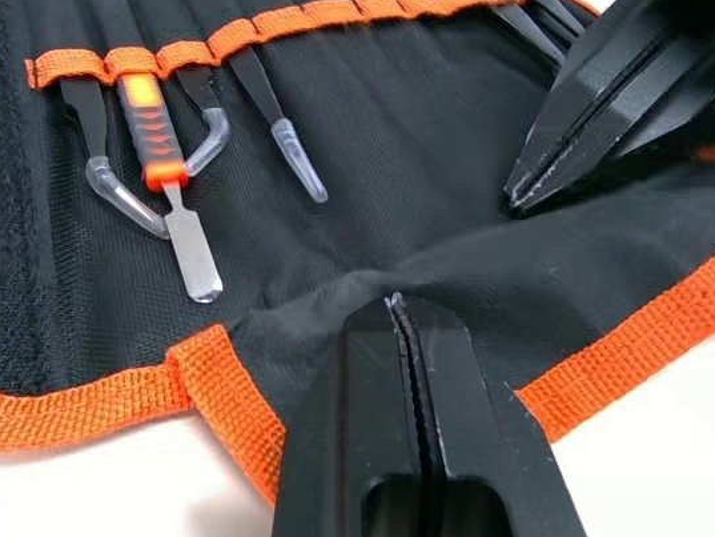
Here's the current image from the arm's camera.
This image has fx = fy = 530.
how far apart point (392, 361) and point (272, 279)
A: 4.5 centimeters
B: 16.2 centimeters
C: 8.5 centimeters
A

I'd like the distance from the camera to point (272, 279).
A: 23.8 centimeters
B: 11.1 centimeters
B

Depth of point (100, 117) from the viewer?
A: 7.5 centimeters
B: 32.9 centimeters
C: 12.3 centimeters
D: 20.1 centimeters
C

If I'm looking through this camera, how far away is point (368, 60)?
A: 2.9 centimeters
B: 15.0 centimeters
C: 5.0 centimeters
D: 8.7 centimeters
B

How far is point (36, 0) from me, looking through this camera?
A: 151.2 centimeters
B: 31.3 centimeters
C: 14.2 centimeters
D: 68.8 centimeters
C

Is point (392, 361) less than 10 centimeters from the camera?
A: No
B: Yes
B

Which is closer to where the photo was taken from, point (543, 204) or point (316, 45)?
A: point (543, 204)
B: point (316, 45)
A

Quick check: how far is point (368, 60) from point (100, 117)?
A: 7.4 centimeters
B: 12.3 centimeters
A

